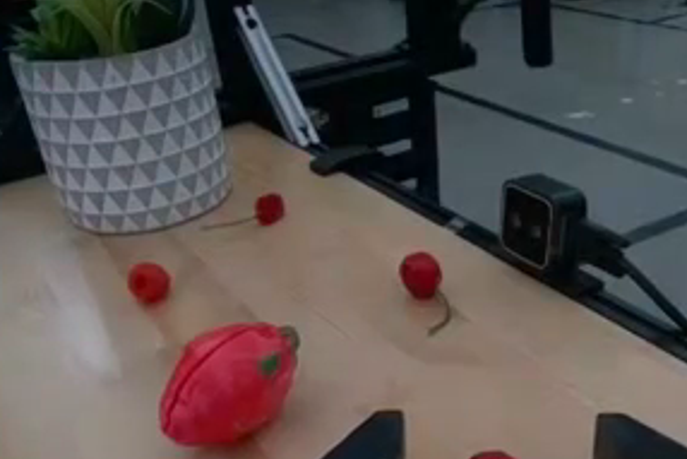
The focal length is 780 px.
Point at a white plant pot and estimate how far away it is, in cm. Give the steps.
Location: (123, 109)
Edge pixels: (40, 149), (218, 123)
Size in pixels = √((218 - 40)² + (149 - 123)²) = 180 px
Real size ≈ 12.5 cm
Distance = focal length · real size / size in pixels = 780 · 12.5 / 180 = 54.2 cm
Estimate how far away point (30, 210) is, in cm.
63.0
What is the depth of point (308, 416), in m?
0.374
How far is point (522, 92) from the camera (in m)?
3.503
